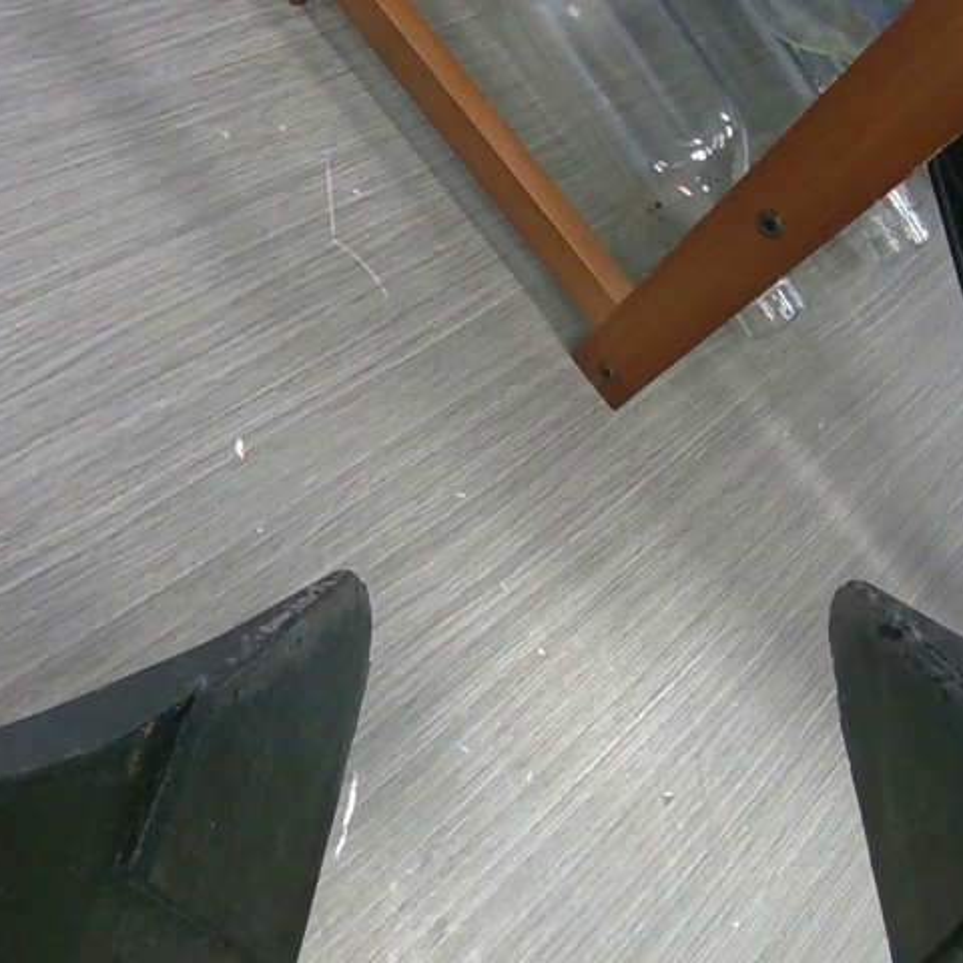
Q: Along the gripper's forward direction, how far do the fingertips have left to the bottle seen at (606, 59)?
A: I'd say 27.6 cm.
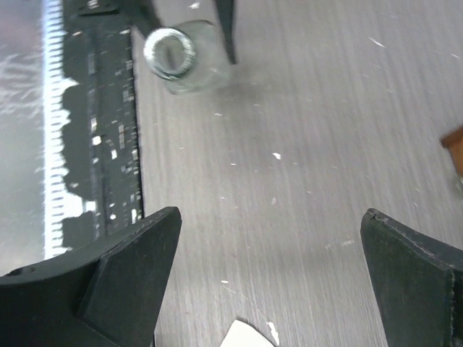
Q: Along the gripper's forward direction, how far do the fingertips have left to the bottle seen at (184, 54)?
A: I'd say 8.9 cm.
